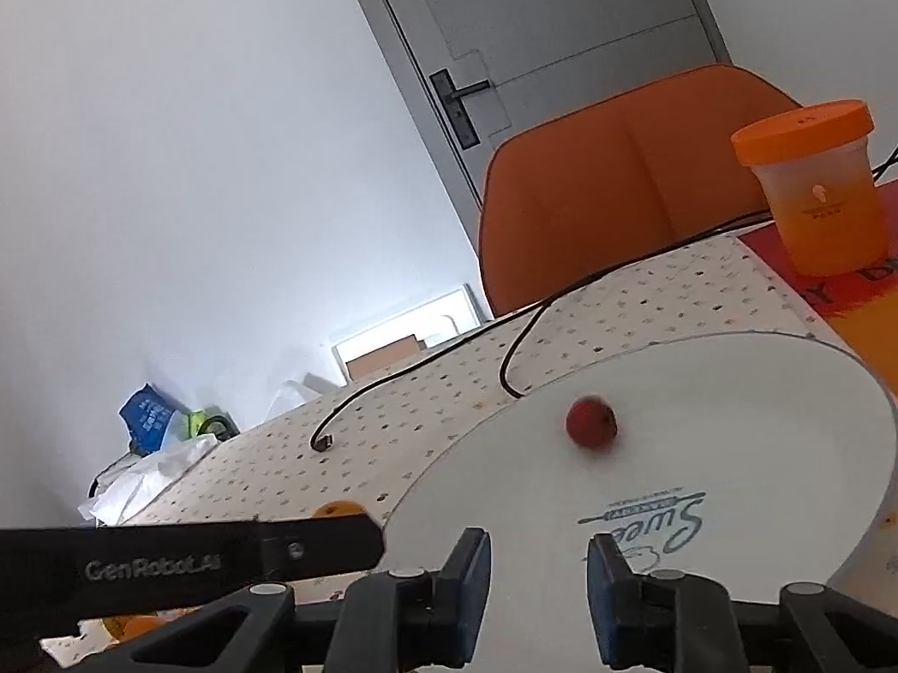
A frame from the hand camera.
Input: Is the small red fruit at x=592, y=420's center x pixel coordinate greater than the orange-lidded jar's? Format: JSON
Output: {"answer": "no"}
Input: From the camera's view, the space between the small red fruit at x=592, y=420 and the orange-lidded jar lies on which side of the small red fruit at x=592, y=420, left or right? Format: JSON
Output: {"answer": "right"}
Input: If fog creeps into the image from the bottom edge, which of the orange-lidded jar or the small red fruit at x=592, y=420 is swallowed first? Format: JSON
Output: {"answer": "the small red fruit"}
